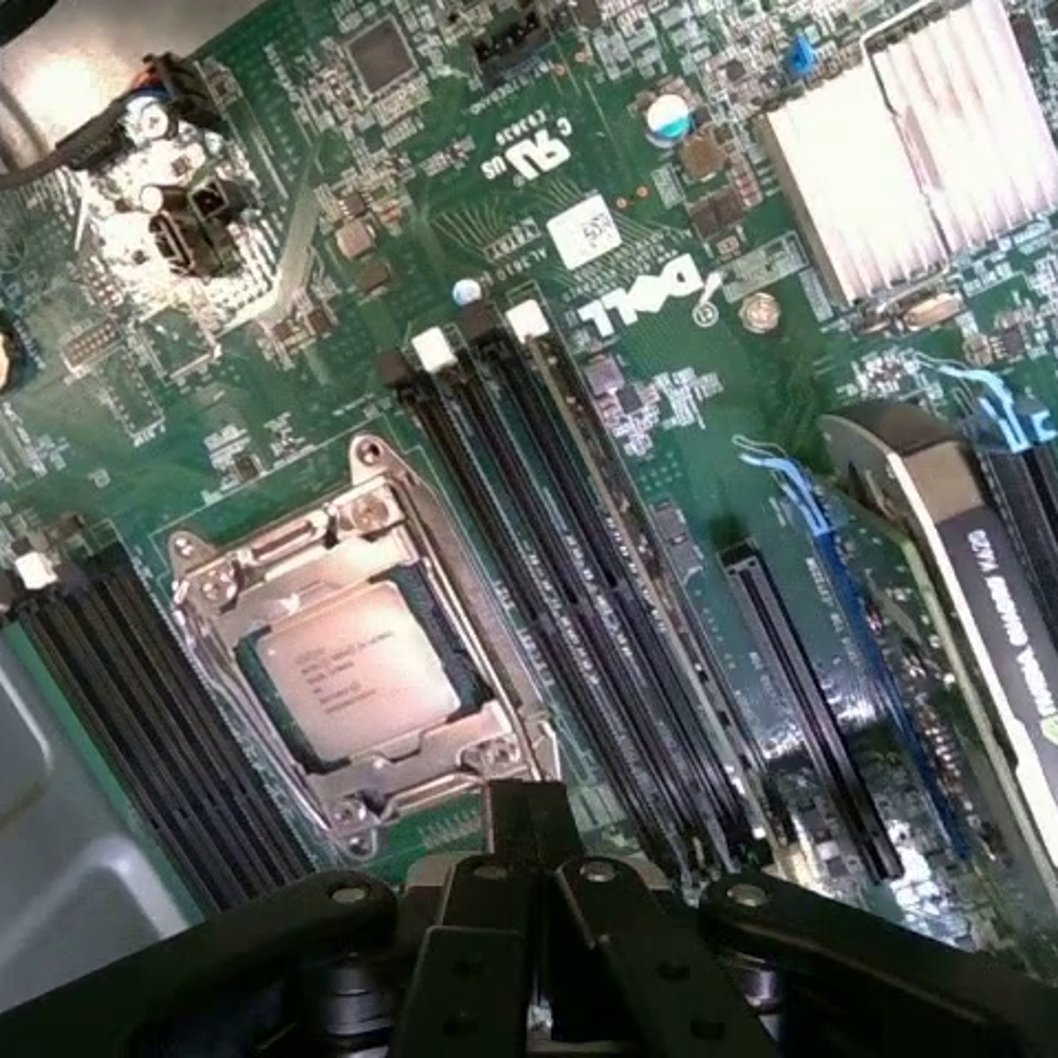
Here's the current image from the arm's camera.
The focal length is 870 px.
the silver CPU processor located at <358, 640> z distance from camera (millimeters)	214
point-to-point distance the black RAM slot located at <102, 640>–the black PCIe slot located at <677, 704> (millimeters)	151
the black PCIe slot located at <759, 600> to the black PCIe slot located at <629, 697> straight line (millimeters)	40
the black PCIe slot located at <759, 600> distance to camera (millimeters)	197
